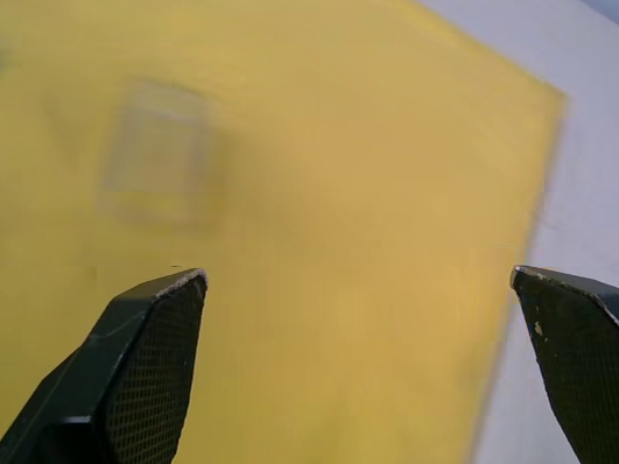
Tell me the distance from the viewpoint to point <117, 396>.
6.0cm
How far off is point <554, 88> from whoever took this picture?
39.7cm
How far away from the viewer does point <519, 210> sit?
28.8cm
Tell which is farther away: point <185, 371> or point <338, 423>.
Point <338, 423>
Does the gap between the lens and point <133, 374> exceed 3cm? Yes or no?
Yes
please estimate depth for point <81, 365>
6.2cm
How far are point <117, 396> and point <185, 371> from each other?
2.9cm
